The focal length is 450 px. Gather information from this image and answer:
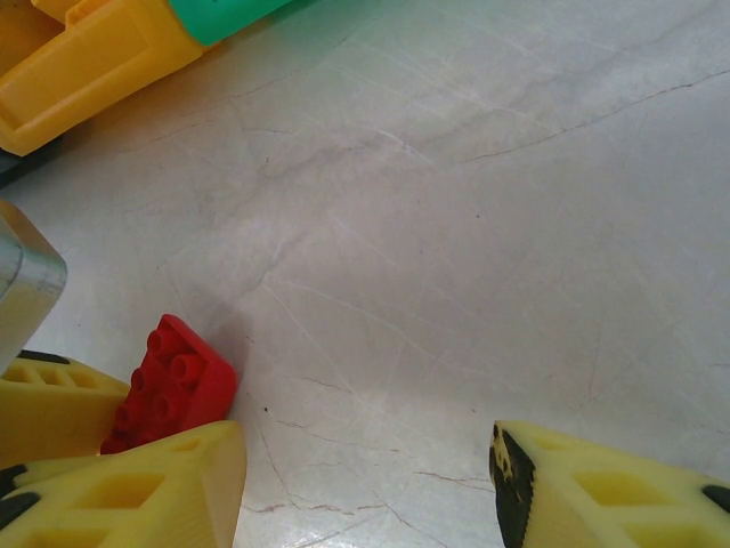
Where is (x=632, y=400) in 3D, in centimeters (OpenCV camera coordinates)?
(7.0, 3.2, 11.4)

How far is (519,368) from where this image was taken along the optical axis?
0.127 metres

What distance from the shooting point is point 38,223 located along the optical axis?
0.250 meters

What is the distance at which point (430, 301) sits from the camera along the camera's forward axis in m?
0.141

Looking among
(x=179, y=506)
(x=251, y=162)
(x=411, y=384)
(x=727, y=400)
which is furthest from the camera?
(x=251, y=162)

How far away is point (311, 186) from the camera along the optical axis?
6.57 inches

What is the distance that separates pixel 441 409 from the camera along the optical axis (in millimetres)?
136

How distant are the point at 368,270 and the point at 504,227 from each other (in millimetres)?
46

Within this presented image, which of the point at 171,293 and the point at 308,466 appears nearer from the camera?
the point at 308,466

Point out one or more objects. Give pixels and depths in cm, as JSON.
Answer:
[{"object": "red lego", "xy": [171, 383], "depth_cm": 15.7}, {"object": "orange-yellow", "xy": [91, 57], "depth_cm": 17.3}]

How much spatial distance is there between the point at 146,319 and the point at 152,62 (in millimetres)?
106

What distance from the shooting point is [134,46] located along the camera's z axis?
0.165m

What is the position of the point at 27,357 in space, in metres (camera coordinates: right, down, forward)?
(-0.115, 0.029, 0.154)

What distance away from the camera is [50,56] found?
0.177 m

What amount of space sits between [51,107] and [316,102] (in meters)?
0.117

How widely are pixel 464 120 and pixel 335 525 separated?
0.138 m

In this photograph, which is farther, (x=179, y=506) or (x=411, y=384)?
(x=411, y=384)

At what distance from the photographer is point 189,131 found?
7.92 inches
